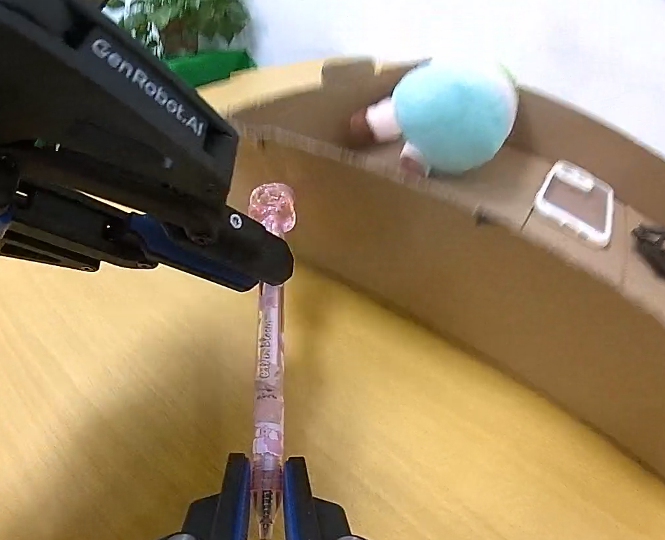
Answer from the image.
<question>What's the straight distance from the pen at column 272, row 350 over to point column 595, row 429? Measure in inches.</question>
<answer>Just about 7.7 in.</answer>
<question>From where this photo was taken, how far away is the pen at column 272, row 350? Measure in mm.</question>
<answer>142 mm, roughly.</answer>
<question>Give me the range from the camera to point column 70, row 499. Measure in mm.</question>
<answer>Depth: 141 mm.</answer>
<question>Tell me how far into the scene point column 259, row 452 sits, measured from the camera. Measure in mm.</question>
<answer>Approximately 113 mm.</answer>
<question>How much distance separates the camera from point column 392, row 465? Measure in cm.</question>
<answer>It's roughly 17.3 cm from the lens.</answer>
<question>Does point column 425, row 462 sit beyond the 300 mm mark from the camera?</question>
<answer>No</answer>
